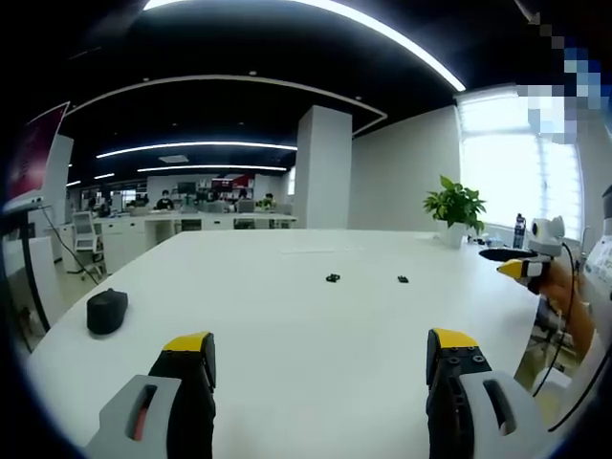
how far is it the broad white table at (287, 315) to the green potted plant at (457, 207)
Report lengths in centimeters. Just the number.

101.8

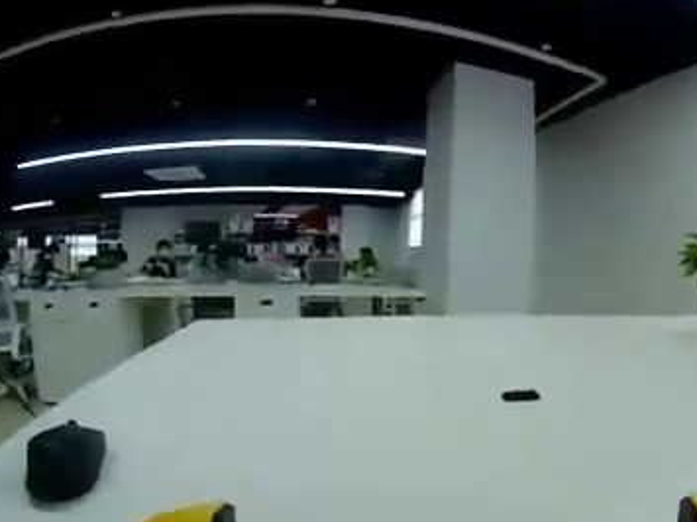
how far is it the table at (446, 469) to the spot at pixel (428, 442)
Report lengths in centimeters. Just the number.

5.4

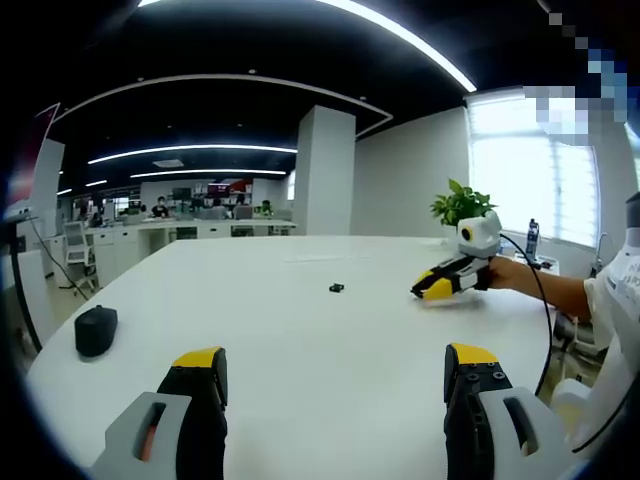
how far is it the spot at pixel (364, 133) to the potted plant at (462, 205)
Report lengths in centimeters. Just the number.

337.1

